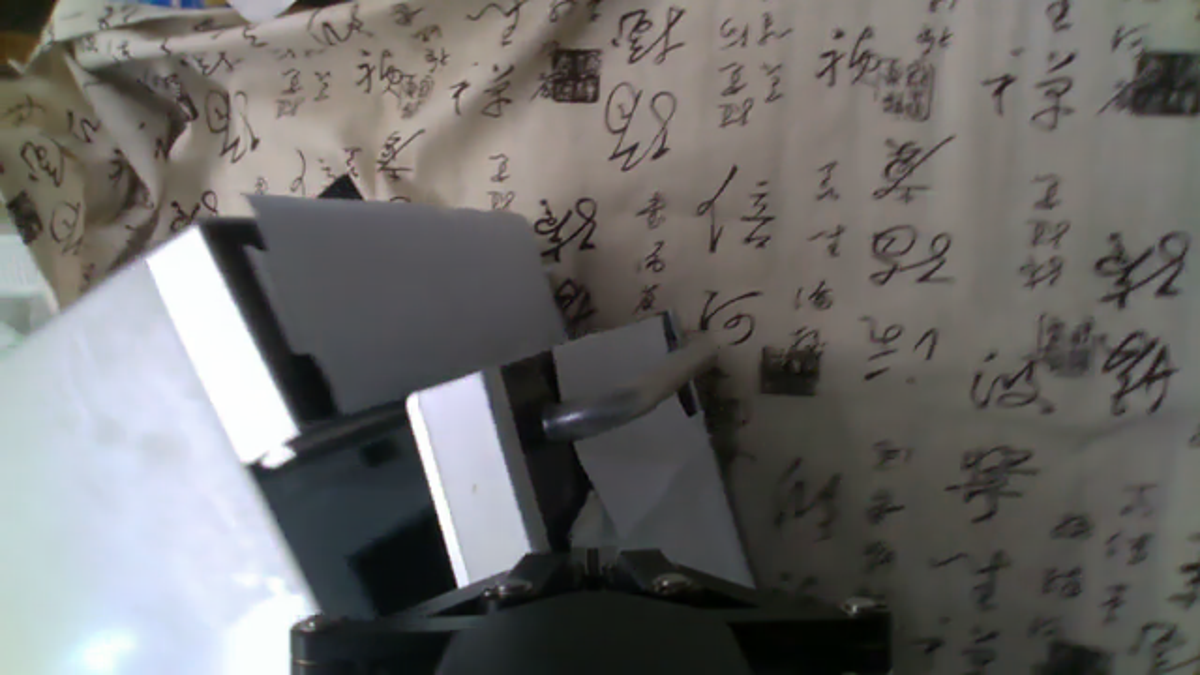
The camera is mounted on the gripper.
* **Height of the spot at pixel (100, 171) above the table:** 5 centimeters
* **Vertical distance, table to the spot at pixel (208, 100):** 2 centimeters
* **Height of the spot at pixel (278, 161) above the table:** 0 centimeters
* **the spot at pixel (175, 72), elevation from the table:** 5 centimeters
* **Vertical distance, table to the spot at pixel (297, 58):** 4 centimeters
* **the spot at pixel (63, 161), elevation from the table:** 6 centimeters
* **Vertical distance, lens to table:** 48 centimeters
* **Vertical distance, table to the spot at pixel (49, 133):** 6 centimeters
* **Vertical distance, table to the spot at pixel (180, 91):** 4 centimeters
